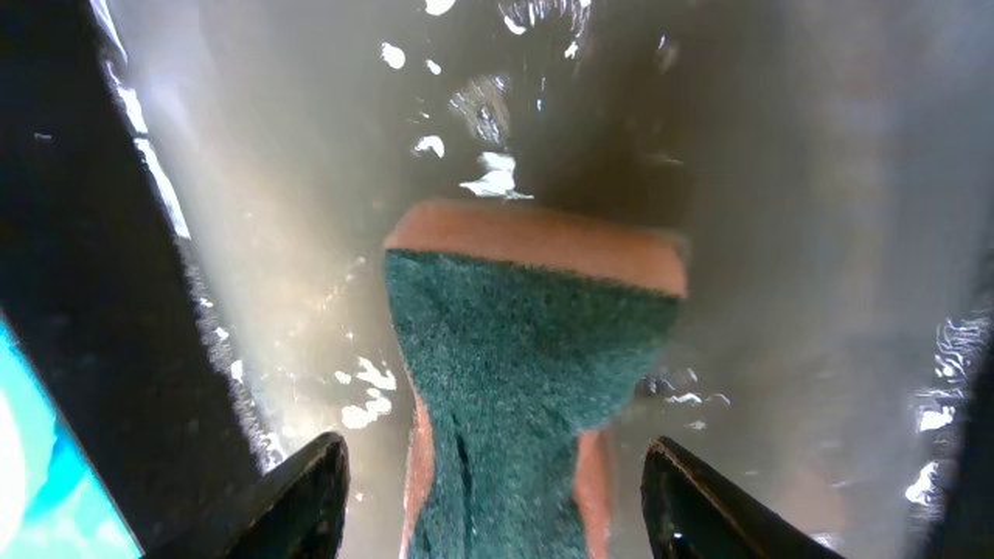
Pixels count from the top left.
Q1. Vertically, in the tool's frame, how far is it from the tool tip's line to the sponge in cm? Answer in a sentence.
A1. The gripper's vertical error to the sponge, expressed in its own frame, is 3.2 centimetres up.

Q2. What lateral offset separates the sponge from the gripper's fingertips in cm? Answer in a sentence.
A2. The lateral offset of the sponge from the gripper fingertips is 0.8 centimetres to the right.

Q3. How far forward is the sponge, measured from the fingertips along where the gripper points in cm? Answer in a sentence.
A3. For the fingertips to be even with the sponge, the arm must advance 0.8 centimetres.

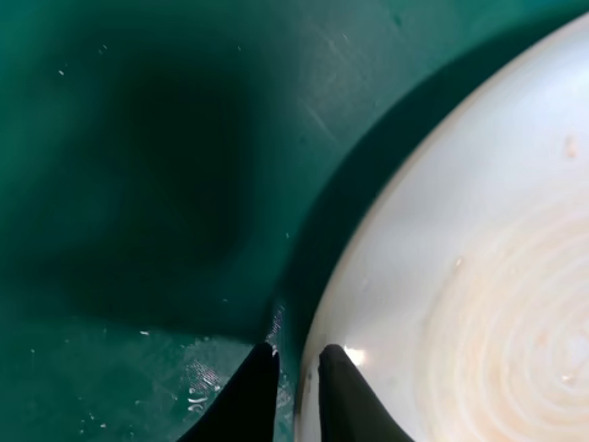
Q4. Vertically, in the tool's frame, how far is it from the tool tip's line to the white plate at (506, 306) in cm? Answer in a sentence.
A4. The gripper's vertical error to the white plate, expressed in its own frame, is 0.6 centimetres up.

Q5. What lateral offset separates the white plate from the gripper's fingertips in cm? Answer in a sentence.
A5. The lateral offset of the white plate from the gripper fingertips is 5.6 centimetres to the right.

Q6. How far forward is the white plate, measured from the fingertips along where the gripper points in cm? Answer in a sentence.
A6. For the fingertips to be even with the white plate, the arm must advance 1.4 centimetres.

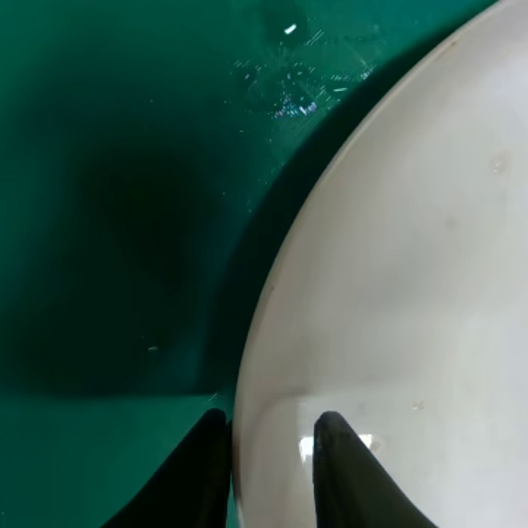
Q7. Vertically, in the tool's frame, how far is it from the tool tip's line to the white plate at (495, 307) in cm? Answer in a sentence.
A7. The gripper's vertical error to the white plate, expressed in its own frame, is 1.6 centimetres up.

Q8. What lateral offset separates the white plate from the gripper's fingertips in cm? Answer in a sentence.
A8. The lateral offset of the white plate from the gripper fingertips is 5.1 centimetres to the right.

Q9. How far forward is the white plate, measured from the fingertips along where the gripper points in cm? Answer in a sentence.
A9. For the fingertips to be even with the white plate, the arm must advance 2.2 centimetres.

